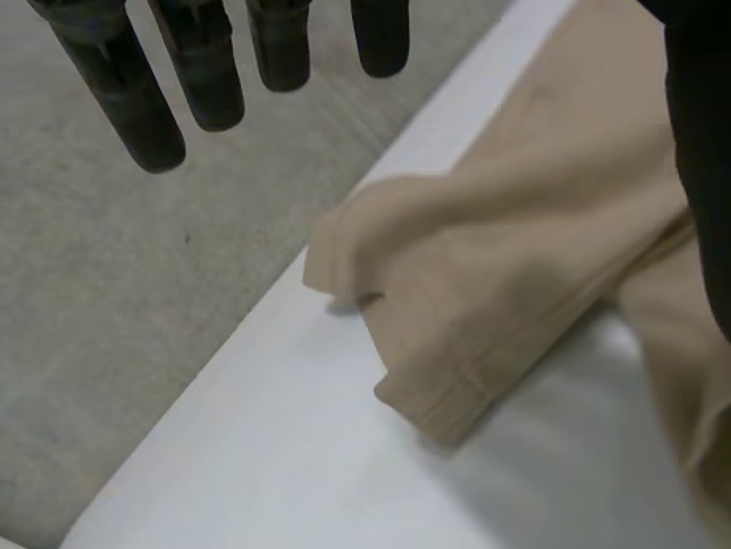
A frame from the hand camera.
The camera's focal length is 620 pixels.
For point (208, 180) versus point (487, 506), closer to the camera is point (487, 506).
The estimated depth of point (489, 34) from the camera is 699 millimetres.
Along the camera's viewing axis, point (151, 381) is 662 millimetres out.
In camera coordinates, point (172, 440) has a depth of 589 millimetres.
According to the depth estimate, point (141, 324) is 649 millimetres from the camera.
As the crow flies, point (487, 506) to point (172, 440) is 419 millimetres.
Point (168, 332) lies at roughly 658 millimetres from the camera.
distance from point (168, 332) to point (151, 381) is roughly 56 millimetres
